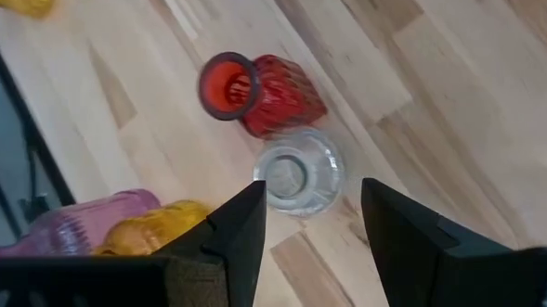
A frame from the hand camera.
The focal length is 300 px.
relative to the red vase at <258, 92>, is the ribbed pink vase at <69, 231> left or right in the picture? Left
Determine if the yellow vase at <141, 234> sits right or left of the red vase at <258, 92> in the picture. Left
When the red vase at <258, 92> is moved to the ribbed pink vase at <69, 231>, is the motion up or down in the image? Down
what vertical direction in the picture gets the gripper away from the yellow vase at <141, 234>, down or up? Up
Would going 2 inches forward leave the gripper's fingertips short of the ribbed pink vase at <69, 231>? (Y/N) Y
